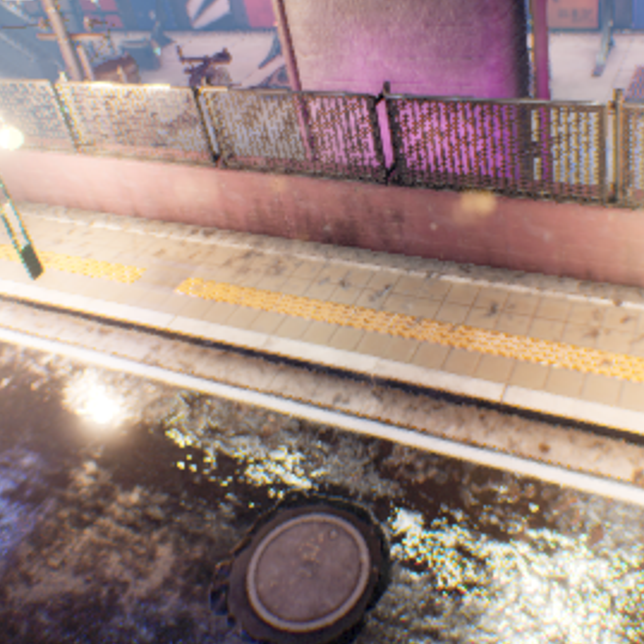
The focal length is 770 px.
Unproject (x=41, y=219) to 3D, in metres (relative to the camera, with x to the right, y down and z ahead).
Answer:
(-4.41, -1.72, 12.25)

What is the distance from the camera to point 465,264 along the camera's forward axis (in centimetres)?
921

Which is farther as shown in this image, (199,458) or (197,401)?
(197,401)

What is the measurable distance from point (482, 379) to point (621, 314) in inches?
67.6

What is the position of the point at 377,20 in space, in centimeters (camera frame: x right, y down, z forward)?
(73, -393, 938)

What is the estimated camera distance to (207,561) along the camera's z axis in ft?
23.6

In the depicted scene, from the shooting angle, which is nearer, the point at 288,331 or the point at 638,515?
the point at 638,515

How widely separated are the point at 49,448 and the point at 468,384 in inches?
177

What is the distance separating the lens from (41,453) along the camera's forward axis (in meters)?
8.60

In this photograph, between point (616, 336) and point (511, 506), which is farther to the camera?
point (616, 336)

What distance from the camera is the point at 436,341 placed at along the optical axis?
836cm

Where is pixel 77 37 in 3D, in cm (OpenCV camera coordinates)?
(-425, -503, 1296)

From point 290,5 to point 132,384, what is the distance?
5.29 meters

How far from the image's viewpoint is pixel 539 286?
8688mm

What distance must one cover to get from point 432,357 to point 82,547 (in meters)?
3.79

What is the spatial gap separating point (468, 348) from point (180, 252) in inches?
177

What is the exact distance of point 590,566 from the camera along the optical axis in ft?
21.0

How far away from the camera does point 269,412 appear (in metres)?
8.37

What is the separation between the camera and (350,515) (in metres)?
7.22

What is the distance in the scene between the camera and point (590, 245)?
8222mm

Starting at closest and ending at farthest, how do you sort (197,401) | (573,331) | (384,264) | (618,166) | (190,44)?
(618,166) → (573,331) → (197,401) → (384,264) → (190,44)

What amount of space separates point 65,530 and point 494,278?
5183 millimetres

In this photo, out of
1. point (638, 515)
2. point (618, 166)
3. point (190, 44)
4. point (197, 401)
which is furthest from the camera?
point (190, 44)
